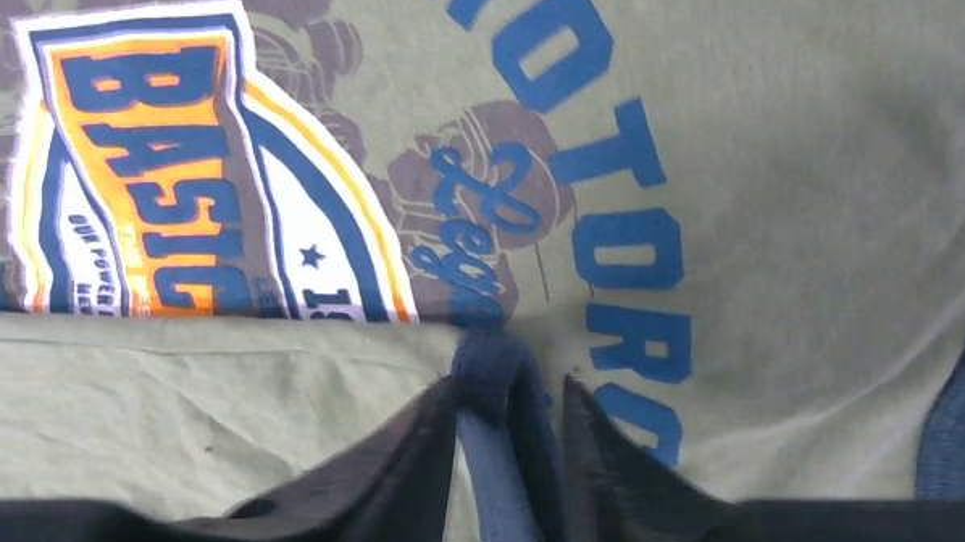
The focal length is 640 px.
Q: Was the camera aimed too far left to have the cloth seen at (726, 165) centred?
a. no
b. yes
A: b.
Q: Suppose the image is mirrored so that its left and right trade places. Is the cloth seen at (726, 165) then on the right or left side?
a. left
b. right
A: a.
